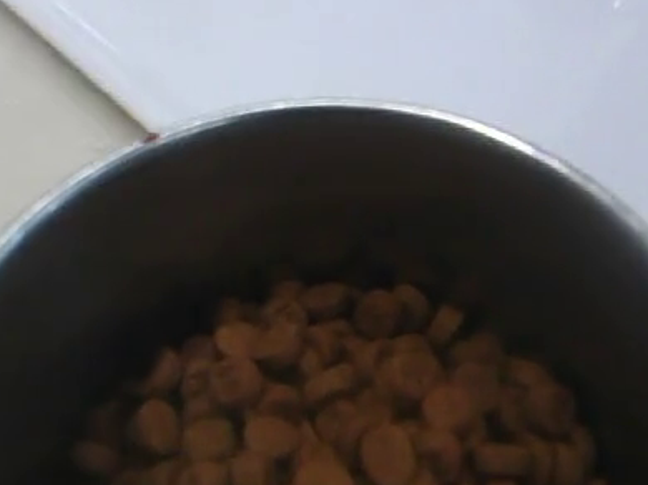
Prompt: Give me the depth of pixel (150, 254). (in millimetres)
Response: Depth: 102 mm.

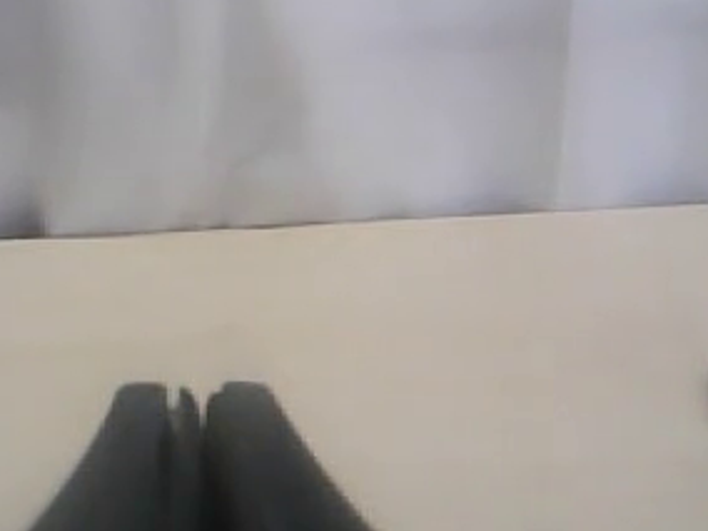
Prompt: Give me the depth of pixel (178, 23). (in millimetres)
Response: Depth: 622 mm.

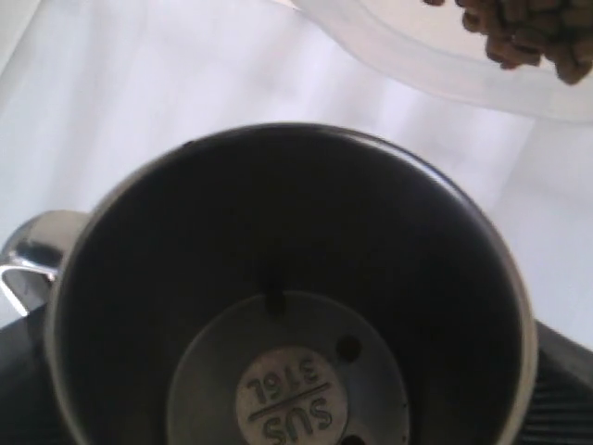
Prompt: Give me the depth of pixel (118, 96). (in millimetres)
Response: Depth: 637 mm.

